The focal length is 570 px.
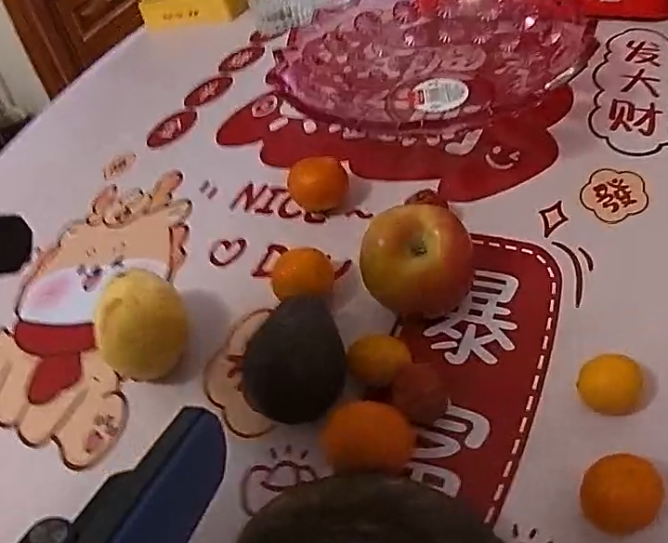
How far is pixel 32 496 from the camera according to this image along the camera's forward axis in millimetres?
331

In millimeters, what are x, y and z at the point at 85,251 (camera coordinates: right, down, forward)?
(-226, -15, 477)

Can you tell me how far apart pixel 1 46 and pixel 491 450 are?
167.9cm

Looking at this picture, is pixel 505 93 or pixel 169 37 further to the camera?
pixel 169 37

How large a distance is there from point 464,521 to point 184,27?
2.503 ft

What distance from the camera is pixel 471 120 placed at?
1.154 ft

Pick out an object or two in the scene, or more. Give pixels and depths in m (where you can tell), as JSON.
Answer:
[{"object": "pear", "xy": [142, 324], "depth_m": 0.331}, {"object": "dark avocado", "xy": [294, 359], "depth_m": 0.290}, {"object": "pink cut-glass fruit bowl", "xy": [431, 58]}, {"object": "red-yellow apple", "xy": [416, 255], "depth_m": 0.314}]

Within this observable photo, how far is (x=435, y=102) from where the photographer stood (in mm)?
474

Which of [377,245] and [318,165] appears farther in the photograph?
[318,165]

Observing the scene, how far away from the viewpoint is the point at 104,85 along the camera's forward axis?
70.8 cm

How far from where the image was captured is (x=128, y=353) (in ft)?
1.097

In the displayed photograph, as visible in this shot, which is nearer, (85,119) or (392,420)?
(392,420)

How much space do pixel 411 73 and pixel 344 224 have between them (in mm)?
201

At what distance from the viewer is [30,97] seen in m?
1.460

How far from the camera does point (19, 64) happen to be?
1.373m

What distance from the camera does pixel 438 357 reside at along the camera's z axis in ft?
1.053

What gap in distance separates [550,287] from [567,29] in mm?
248

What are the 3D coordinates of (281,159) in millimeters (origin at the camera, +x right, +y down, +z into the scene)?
(-46, -95, 482)
